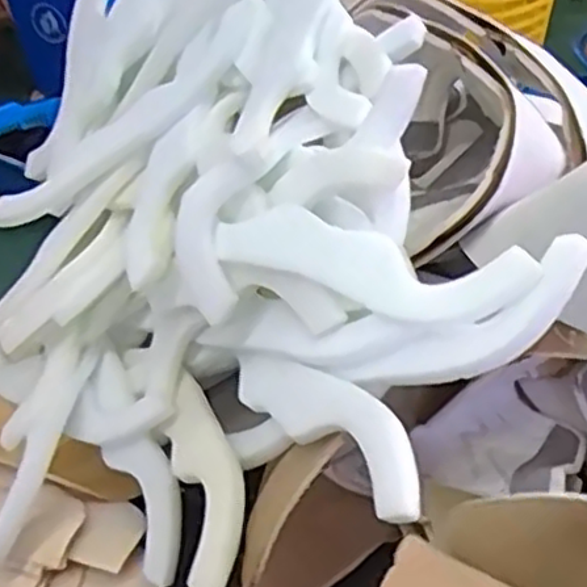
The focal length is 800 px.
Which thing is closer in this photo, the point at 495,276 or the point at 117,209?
the point at 495,276

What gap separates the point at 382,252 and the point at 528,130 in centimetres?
10.9

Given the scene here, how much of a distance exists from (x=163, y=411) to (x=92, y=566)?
8.5 centimetres

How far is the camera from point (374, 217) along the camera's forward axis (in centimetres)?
36.0

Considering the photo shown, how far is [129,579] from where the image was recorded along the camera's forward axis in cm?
40.9

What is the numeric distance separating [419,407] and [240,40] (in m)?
0.225

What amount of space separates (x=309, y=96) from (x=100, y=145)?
0.130 meters

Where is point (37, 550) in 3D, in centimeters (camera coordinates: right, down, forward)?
(-12.7, 12.8, 40.9)

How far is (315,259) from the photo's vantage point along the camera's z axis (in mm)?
350

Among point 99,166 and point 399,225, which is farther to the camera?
point 99,166

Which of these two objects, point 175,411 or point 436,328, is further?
point 175,411

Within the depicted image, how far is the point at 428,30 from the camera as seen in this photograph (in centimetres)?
39.8

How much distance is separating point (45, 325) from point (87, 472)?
3.70 inches

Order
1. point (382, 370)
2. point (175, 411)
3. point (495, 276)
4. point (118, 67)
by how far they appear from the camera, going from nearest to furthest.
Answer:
point (495, 276)
point (382, 370)
point (175, 411)
point (118, 67)

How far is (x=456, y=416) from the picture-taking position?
464mm

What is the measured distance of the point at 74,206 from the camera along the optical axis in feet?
1.498

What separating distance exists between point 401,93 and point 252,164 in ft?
0.243

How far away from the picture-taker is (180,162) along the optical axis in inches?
17.01

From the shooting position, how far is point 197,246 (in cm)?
38.4

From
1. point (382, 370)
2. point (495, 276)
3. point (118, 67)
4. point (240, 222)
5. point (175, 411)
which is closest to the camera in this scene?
point (495, 276)

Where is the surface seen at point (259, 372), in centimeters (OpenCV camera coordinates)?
(-1.6, 3.7, 38.2)

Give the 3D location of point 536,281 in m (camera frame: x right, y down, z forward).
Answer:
(0.088, -0.004, 0.287)

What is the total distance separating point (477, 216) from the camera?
0.380 metres
